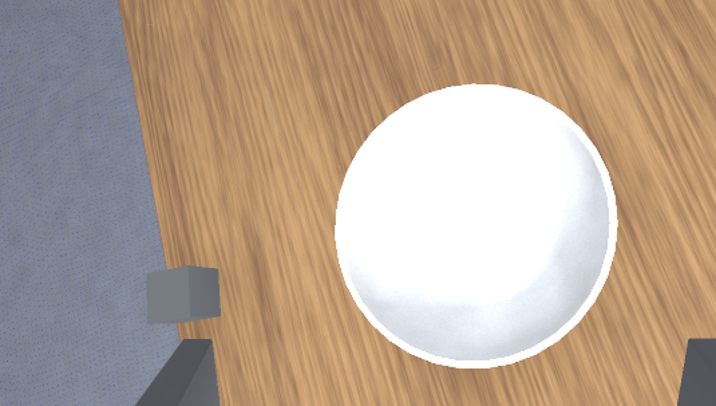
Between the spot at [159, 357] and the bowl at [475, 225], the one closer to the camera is the bowl at [475, 225].
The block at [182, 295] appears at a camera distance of 33 cm.
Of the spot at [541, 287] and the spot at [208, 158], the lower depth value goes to the spot at [541, 287].
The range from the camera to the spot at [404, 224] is 31 cm.
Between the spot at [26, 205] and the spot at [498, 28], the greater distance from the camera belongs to the spot at [26, 205].
